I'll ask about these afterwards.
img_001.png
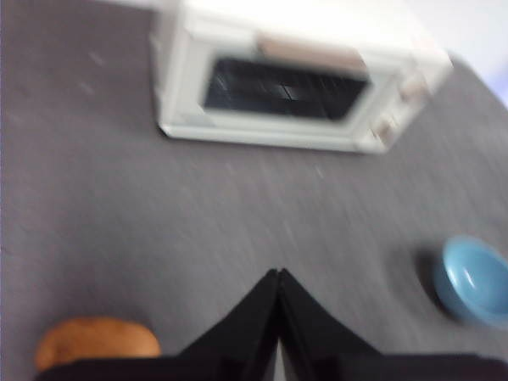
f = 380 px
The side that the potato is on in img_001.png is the left.
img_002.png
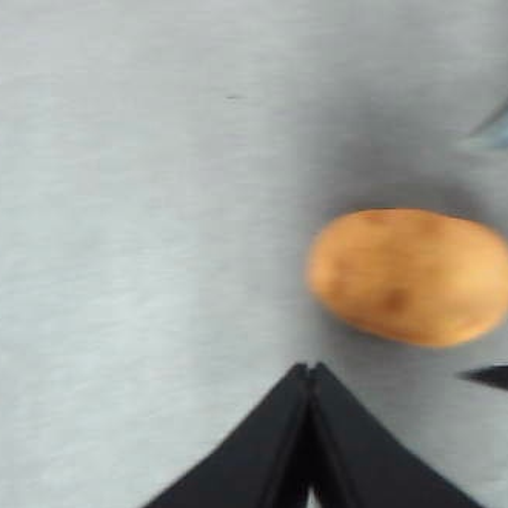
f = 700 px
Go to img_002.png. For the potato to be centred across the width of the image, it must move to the left.
